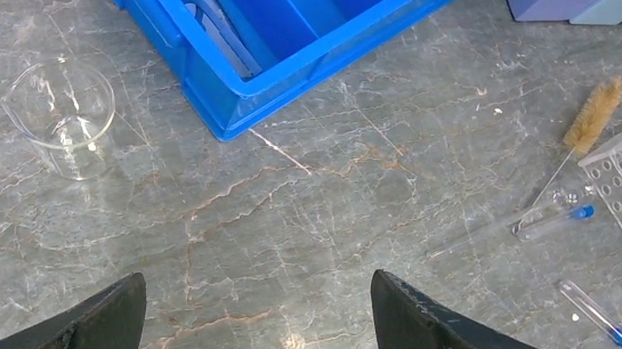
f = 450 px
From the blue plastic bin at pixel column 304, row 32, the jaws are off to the left as seen in the photo.
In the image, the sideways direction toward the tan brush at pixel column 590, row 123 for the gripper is right.
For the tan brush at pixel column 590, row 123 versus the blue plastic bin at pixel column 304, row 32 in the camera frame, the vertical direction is down.
